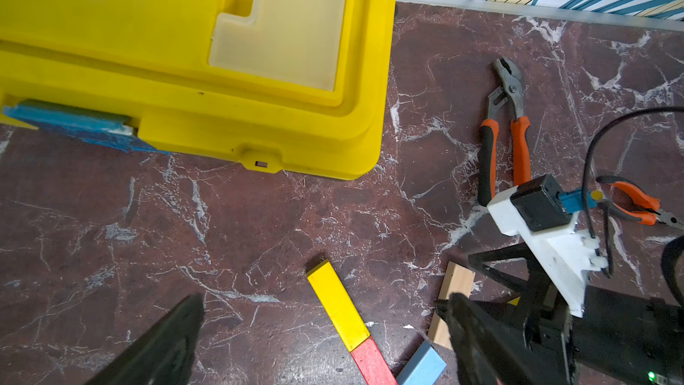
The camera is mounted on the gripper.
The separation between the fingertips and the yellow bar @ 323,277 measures eight inches.
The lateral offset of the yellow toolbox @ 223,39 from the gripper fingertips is two inches to the left.
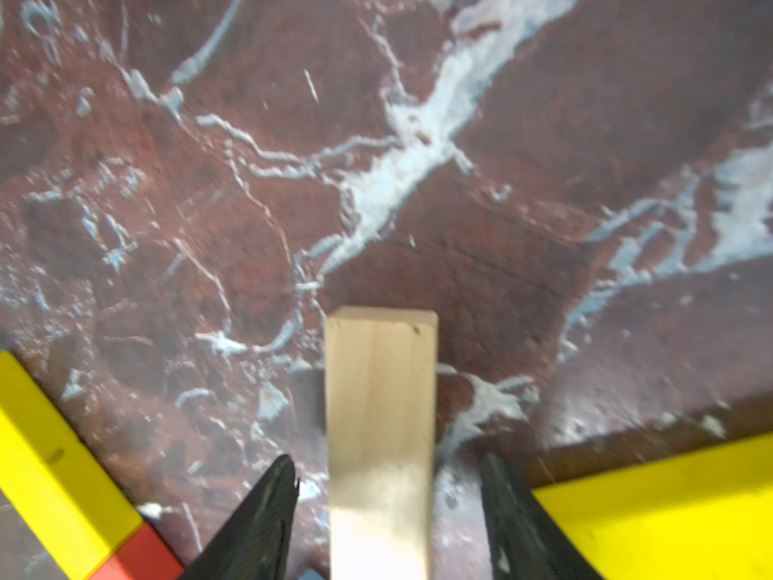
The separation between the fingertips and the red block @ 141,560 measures four inches.
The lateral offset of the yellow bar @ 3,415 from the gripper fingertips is six inches to the left.
